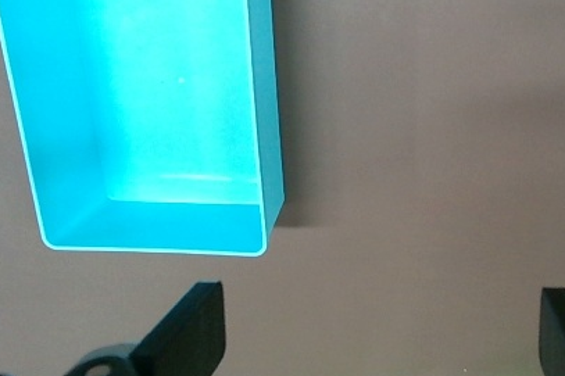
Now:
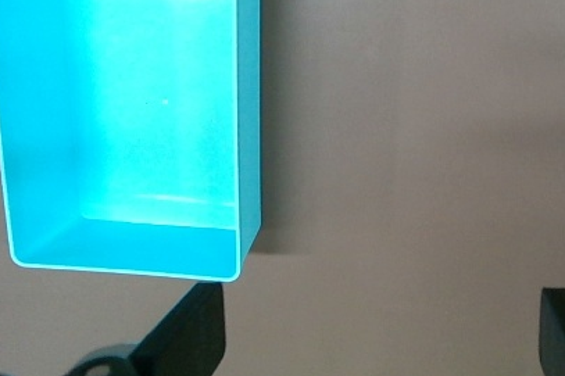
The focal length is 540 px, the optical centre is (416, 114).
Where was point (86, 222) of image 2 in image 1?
[113, 204]
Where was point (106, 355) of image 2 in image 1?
on the gripper
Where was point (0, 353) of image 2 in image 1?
[43, 332]
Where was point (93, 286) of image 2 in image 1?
[125, 266]
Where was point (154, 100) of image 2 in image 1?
[170, 79]
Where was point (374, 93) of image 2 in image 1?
[391, 60]
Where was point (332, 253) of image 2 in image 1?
[357, 223]
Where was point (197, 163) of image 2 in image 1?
[218, 140]
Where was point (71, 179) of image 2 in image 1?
[95, 163]
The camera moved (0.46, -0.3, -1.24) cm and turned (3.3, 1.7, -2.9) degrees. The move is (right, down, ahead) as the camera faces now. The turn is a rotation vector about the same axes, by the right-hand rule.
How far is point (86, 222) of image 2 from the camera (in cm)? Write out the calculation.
In image 1: (113, 204)
Lens distortion: small
Corrected for the turn = (113, 204) rotated by (-3.3, -1.7, 2.9) degrees = (83, 222)
Shift in x = 83 − 86 = -3 px, too small to triangulate
Depth ≈ 64.0 cm
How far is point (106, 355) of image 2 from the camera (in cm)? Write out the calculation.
In image 1: it moves with the camera, so can't triangulate
Depth ≈ 11.0 cm
